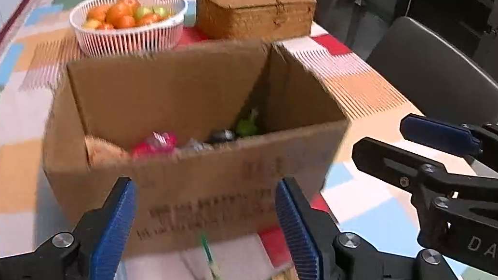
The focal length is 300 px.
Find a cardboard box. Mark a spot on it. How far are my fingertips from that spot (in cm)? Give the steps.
Where the fingertips would meet: at (205, 185), depth ≈ 13.1 cm
Cardboard box: at (197, 90), depth ≈ 33.2 cm
Forward = object depth − fingertip depth = 33.2 − 13.1 = 20.1 cm
Right of the fingertips ≈ -1.0 cm
Down from the fingertips ≈ -5.4 cm
Straight-line distance = √(forward² + right² + down²) = √(20.1² + (-1.0)² + (-5.4)²) = 20.8 cm
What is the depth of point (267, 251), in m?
0.281
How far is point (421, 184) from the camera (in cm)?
9.2
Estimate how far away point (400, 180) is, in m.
0.109
